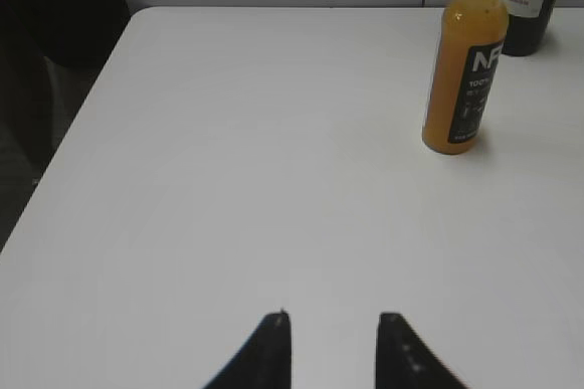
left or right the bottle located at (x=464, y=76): Right
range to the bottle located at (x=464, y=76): 365 mm
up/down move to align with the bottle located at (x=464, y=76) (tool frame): Up 43 mm
